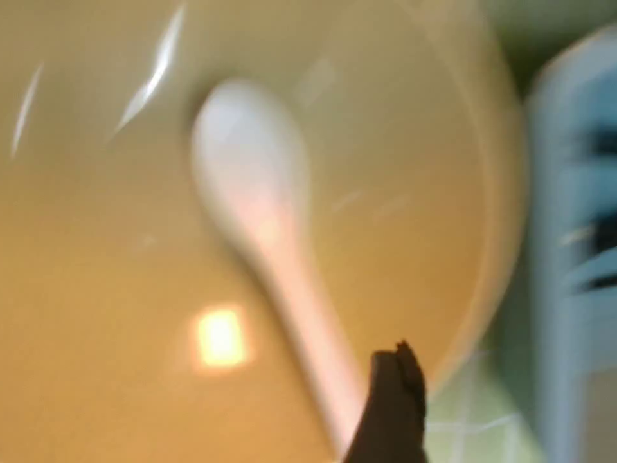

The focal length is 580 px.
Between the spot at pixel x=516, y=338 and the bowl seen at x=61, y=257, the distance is nineteen centimetres.
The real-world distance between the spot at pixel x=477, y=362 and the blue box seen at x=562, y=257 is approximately ten centimetres.
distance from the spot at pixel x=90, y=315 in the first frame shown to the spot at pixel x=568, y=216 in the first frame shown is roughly nineteen centimetres
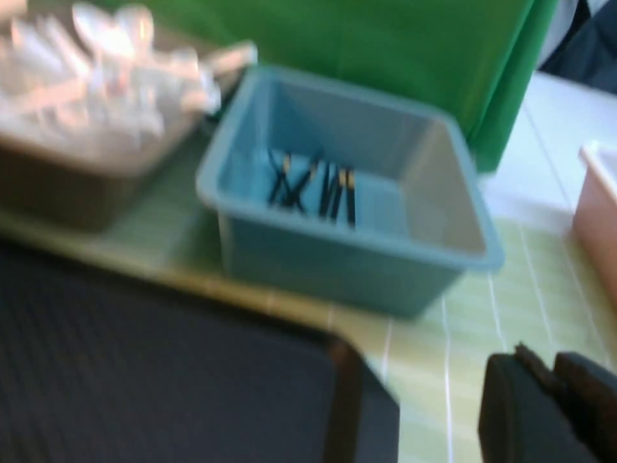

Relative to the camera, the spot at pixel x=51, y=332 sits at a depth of thirty-six centimetres.
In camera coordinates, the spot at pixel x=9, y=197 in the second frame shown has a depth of forty-five centimetres.
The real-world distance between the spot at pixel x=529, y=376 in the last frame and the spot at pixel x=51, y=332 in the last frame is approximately thirty-three centimetres.
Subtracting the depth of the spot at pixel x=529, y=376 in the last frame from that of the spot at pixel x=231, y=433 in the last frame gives twenty-three centimetres.
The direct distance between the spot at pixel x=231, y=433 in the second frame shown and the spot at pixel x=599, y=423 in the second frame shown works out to twenty-eight centimetres.
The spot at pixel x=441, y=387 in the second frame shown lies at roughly forty centimetres from the camera.
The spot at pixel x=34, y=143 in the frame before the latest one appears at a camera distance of twenty-three centimetres.
